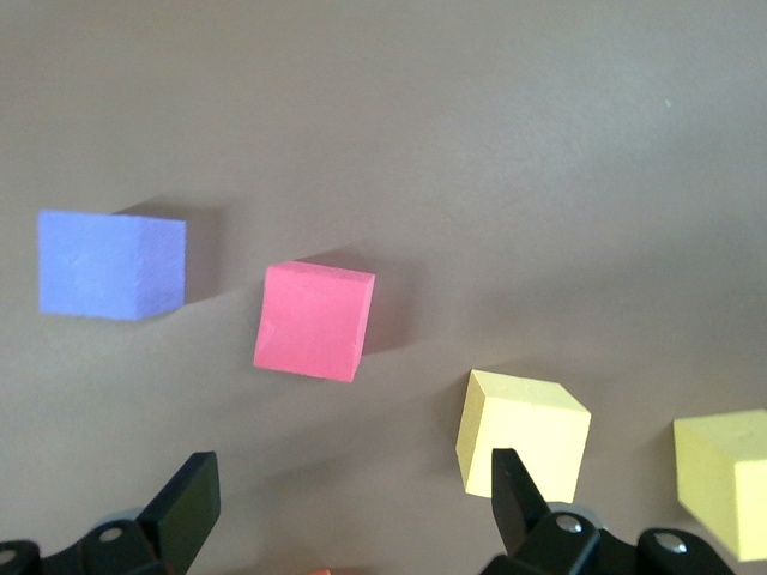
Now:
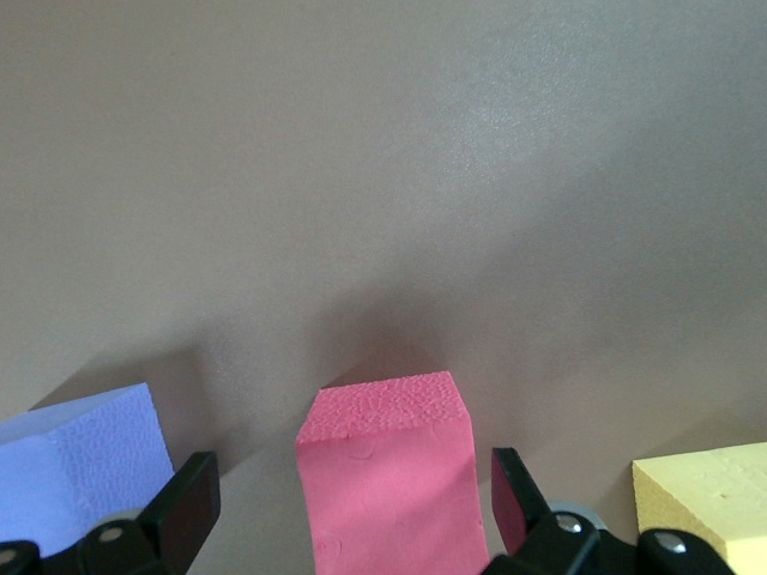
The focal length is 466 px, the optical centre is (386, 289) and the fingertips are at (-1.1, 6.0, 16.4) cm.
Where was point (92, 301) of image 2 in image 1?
[169, 158]
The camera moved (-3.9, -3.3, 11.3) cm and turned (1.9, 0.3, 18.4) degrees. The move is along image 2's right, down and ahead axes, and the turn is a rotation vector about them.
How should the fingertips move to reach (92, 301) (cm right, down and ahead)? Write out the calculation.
Same point in image 1: (169, 158)
Lens distortion: small
Without the rotation = (169, 158) rotated by (-1.9, -0.3, -18.4) degrees = (140, 249)
Parallax in y = 249 - 301 = -52 px
Pixels from centre = 249 - 289 = -40 px
Depth = (focal length * move down - pixels from centre * move ahead) / parallax = (466 * (-3.3) - (-40) * 11.3) / (-52) = (-1537.8 - (-452)) / (-52) = -1085.8 / (-52) = 20.9 cm
Right of the camera ≈ -13.3 cm
Down from the camera ≈ 0.5 cm
From the fingertips = (right, down, depth) - fingertips = (-13.3, 0.5, 20.9) - (-1.1, 6.0, 16.4) = (-12.2, -5.5, 4.5) cm
If I closed now, would that point be between the fingertips? no
